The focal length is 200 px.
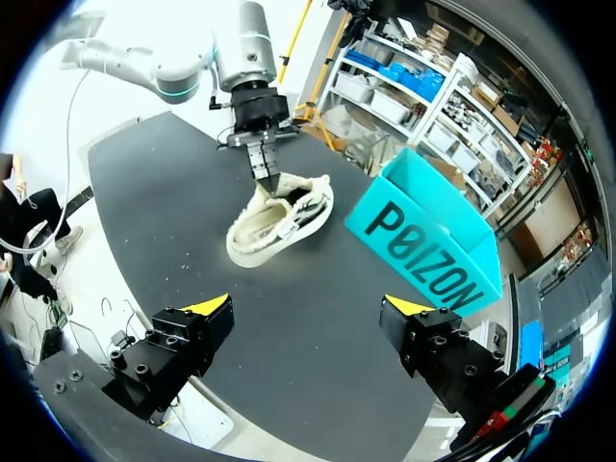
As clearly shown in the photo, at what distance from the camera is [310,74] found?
1.804 meters

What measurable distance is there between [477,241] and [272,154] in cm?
64.6

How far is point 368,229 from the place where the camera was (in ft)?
1.378

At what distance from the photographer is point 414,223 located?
1.129 feet

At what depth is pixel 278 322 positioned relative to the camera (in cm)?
29.0

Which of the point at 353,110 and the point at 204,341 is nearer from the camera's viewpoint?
the point at 204,341

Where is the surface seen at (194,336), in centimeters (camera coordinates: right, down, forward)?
(-4.7, 4.4, 6.5)

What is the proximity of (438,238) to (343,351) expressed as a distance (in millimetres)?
264

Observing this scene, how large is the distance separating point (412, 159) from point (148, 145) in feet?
2.571

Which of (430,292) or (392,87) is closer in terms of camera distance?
(430,292)

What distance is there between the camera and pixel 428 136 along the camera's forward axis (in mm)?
1687

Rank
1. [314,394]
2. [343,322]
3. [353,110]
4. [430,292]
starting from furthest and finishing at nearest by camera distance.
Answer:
[353,110] > [430,292] > [343,322] > [314,394]

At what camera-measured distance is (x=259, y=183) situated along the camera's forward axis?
0.313 m

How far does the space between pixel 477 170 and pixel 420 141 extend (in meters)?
0.733

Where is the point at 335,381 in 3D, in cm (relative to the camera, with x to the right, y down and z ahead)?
(4.2, 24.2, 25.4)

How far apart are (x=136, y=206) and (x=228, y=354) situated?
13.54 inches

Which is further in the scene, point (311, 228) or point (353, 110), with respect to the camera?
point (353, 110)

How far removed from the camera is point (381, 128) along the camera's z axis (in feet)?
7.087

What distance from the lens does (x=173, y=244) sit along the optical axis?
0.990ft

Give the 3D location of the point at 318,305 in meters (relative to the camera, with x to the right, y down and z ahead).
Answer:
(0.016, 0.130, 0.328)

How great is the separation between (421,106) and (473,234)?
193.7 cm

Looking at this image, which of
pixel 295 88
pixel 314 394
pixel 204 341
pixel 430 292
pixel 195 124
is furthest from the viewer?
pixel 295 88

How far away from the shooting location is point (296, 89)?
6.435 ft
